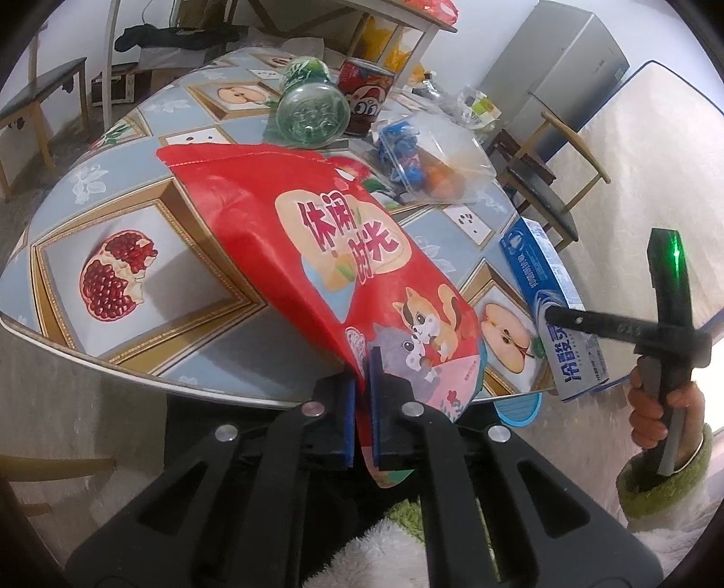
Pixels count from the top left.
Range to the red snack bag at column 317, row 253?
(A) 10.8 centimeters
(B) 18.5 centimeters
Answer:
A
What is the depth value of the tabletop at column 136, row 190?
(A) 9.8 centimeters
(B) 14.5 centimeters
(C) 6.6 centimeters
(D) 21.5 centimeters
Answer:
B
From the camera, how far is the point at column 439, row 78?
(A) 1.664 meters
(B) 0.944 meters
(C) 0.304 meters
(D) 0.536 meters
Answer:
A
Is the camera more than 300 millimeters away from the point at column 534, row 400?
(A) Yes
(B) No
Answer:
A
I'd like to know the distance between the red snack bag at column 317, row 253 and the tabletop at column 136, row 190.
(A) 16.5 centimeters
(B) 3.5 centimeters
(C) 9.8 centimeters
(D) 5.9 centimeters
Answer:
A
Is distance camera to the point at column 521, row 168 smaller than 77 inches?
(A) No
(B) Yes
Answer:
B
